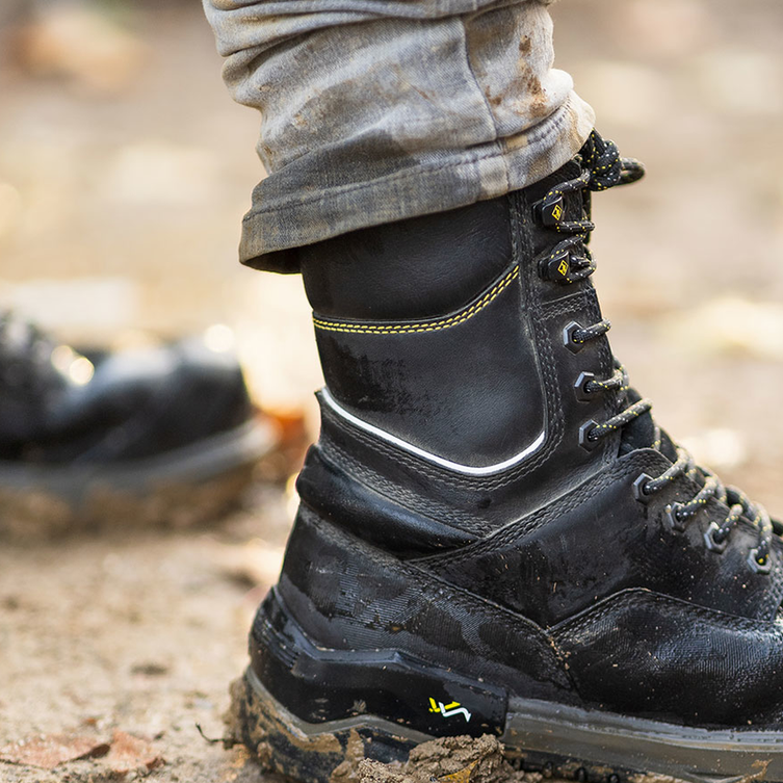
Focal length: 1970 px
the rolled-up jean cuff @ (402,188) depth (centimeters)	70.6
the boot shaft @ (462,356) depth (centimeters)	73.9
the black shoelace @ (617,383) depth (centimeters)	76.0
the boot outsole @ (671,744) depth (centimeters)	76.3
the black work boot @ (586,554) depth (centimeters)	75.5
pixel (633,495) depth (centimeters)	75.8
